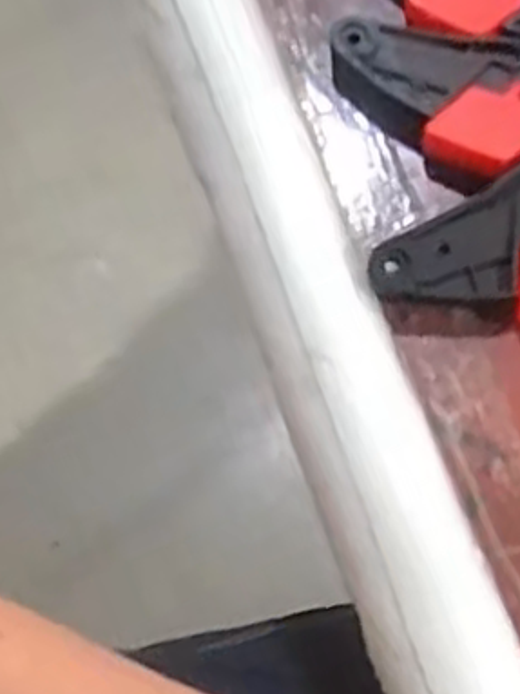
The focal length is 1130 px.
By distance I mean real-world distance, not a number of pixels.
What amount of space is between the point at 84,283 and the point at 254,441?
245 millimetres

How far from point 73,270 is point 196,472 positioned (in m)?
0.250

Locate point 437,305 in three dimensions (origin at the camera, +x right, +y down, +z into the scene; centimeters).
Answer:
(6.0, -1.4, 38.6)

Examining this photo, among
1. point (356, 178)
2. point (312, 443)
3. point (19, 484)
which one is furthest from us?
point (19, 484)

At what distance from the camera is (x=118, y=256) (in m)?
1.201

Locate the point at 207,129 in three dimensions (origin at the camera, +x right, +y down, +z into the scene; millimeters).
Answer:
(-18, -76, 426)

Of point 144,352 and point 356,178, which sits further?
point 144,352

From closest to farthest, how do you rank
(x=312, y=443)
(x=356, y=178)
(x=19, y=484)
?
(x=312, y=443) → (x=356, y=178) → (x=19, y=484)

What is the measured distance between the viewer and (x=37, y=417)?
114.6cm

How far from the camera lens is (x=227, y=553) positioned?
1.079 meters

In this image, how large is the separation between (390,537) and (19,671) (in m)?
0.126

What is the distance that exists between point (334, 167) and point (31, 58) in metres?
1.014

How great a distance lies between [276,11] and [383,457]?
0.585ft

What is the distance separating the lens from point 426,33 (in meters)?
0.419

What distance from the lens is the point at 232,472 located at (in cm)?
108.7

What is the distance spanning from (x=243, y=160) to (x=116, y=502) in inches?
28.06

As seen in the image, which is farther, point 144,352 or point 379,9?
point 144,352

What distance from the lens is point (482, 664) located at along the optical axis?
339 millimetres

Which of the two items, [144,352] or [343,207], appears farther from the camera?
[144,352]

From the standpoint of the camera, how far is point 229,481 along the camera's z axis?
1.086m

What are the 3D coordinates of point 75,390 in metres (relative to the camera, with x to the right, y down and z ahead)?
(-0.181, 0.046, 1.155)

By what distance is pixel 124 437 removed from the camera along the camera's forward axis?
3.663 ft

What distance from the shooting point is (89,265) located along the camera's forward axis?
46.96 inches
